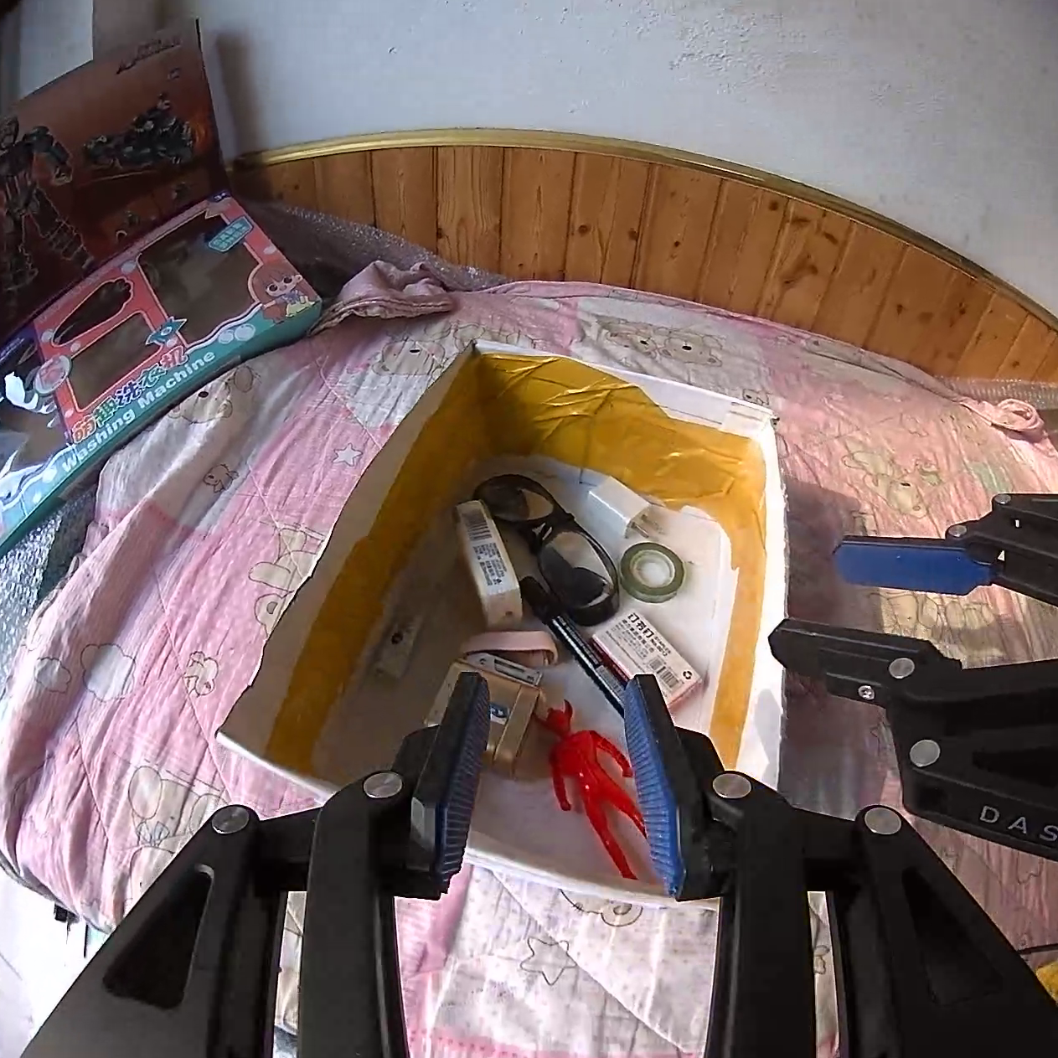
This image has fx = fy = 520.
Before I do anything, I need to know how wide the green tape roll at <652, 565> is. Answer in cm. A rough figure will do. 5
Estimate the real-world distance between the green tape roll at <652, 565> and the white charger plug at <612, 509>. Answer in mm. 54
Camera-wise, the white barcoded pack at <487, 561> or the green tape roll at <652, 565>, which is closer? white barcoded pack
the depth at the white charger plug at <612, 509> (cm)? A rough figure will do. 40
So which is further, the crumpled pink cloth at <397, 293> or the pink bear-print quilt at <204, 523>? crumpled pink cloth
